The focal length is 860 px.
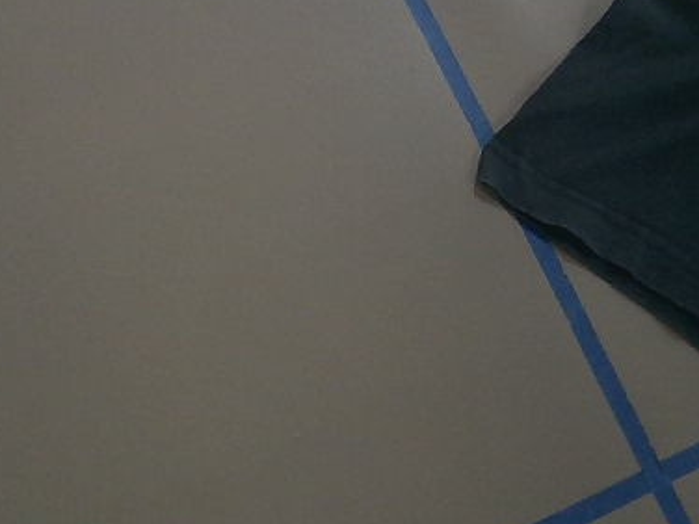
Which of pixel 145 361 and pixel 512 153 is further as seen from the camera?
pixel 512 153

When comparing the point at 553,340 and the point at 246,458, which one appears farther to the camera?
the point at 553,340

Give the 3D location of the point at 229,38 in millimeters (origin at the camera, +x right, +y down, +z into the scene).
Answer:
(-62, -115, 439)

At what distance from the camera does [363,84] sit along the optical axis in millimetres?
438

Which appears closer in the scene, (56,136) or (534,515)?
(534,515)

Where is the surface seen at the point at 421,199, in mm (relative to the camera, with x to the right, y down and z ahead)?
(35, -31, 425)

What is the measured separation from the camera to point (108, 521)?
0.38 metres

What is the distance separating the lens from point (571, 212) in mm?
427

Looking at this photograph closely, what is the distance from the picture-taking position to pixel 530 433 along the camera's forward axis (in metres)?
0.40

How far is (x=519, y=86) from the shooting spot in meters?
0.45

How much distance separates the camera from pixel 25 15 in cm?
43.3

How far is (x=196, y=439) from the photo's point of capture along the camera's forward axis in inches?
15.23

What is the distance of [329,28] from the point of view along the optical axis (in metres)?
0.45

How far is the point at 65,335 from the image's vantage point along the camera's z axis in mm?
394

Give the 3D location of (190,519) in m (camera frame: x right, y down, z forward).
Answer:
(-0.068, 0.111, 0.378)

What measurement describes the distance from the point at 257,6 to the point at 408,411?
22.0cm

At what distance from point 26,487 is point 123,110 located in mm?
180

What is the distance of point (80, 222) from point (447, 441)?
198 millimetres

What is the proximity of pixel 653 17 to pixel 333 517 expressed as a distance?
12.04 inches

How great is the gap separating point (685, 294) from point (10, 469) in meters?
0.32

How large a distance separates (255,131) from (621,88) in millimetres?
191
